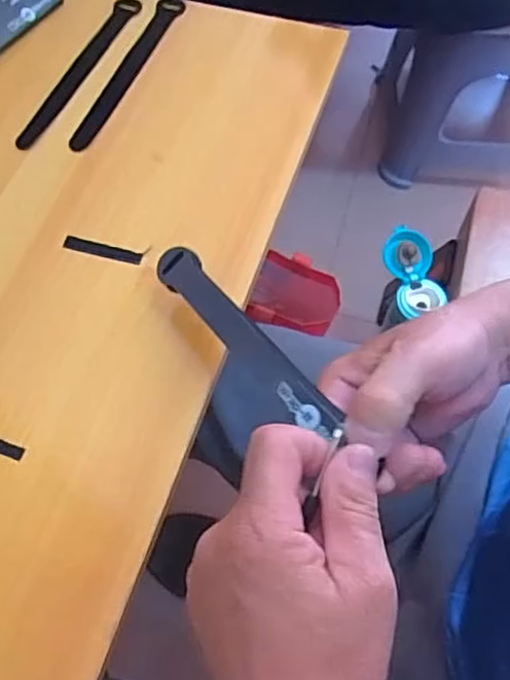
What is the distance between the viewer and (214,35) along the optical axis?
0.561 metres

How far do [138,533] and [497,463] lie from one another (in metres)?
0.248

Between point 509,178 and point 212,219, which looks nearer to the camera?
point 212,219

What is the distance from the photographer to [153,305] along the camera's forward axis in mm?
445

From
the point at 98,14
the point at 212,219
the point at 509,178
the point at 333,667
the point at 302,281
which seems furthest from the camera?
the point at 509,178

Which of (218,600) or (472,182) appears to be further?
(472,182)

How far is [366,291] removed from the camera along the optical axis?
4.465ft

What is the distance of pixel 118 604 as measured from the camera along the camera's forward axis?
361 mm

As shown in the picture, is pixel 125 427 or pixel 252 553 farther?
pixel 125 427

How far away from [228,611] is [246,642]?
13 mm

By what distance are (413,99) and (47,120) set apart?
0.769m

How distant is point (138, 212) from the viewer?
471 millimetres

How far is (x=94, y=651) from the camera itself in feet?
1.148

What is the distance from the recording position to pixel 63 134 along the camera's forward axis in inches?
19.92

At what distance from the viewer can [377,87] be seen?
1.259 m

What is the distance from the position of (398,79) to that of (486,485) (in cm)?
103.4

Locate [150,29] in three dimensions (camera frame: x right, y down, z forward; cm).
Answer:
(-9.6, -28.6, 56.0)

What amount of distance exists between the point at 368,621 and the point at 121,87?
0.458 meters

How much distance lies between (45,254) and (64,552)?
0.688ft

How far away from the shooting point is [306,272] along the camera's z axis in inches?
30.96

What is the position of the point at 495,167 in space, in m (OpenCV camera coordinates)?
(0.402, -0.295, 1.071)

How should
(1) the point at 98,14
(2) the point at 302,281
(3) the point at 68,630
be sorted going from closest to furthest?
(3) the point at 68,630, (1) the point at 98,14, (2) the point at 302,281

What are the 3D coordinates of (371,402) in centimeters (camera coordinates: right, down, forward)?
(5.3, 2.7, 29.5)
